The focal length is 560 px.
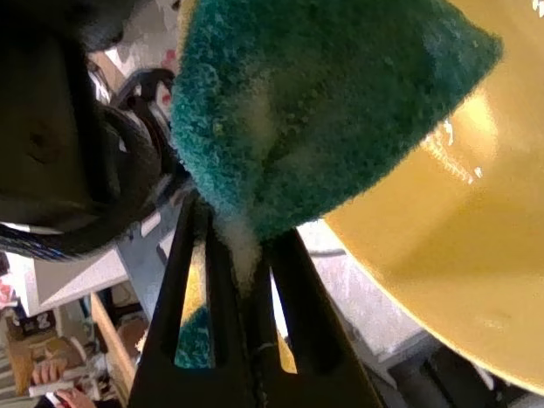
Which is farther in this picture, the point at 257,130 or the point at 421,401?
the point at 421,401

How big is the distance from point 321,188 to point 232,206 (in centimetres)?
1.6

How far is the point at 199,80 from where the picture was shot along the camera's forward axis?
94 mm

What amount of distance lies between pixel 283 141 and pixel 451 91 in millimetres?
28

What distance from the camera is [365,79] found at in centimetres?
9.8

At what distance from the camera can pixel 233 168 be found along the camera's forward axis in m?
0.097

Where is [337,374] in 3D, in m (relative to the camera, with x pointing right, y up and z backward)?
(0.009, -0.025, -0.086)

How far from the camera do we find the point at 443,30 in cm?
9.8

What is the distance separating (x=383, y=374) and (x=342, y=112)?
0.379 m

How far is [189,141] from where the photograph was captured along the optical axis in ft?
0.316

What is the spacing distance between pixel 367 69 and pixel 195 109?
29 millimetres

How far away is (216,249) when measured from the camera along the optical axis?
0.101m

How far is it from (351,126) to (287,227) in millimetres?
21

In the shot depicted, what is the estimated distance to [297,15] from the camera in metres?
0.095

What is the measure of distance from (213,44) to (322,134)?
24mm

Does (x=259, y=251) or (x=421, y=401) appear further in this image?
(x=421, y=401)

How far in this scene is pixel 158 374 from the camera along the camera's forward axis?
0.256ft

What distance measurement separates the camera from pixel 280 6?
9.4 cm

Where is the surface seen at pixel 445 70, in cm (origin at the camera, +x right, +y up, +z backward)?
(2.7, 2.2, -9.8)

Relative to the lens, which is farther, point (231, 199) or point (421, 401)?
point (421, 401)

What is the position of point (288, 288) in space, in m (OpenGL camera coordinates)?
(0.003, -0.015, -0.102)
